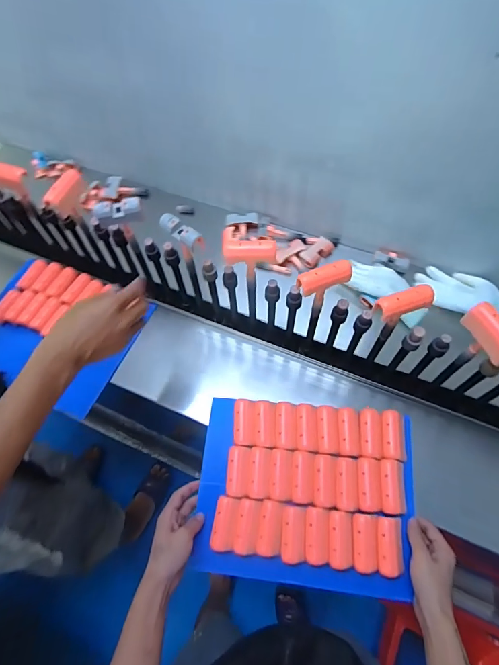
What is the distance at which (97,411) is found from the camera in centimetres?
146.8

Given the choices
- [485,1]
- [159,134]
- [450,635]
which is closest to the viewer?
[450,635]

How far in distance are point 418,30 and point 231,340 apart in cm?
66.0

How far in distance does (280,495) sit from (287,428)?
103mm

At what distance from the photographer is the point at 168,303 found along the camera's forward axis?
32.62 inches

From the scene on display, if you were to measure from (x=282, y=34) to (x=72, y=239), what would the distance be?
0.57m

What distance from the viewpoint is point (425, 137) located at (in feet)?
2.36

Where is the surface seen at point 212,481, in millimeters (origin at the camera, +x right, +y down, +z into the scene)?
(-61, 247, 632)

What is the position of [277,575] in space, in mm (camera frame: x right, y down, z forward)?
(41, 361, 564)

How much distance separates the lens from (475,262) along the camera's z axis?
798 mm

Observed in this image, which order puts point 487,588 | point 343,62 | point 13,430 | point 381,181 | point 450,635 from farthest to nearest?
1. point 487,588
2. point 381,181
3. point 343,62
4. point 450,635
5. point 13,430

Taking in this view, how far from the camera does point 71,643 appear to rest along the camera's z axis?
996mm

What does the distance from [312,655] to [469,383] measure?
1.521 feet

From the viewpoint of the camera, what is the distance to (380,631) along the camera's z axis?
114.2cm

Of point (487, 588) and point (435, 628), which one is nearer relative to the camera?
point (435, 628)

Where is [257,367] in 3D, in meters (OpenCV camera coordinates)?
(0.020, 0.084, 0.919)

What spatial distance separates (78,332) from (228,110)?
601 mm

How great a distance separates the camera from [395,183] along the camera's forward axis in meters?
0.79

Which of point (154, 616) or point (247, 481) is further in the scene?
point (247, 481)

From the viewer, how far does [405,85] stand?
68.2 cm

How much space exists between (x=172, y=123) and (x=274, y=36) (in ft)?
0.96

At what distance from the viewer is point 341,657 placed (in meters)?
0.51

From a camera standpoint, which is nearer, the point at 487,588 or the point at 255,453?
the point at 255,453
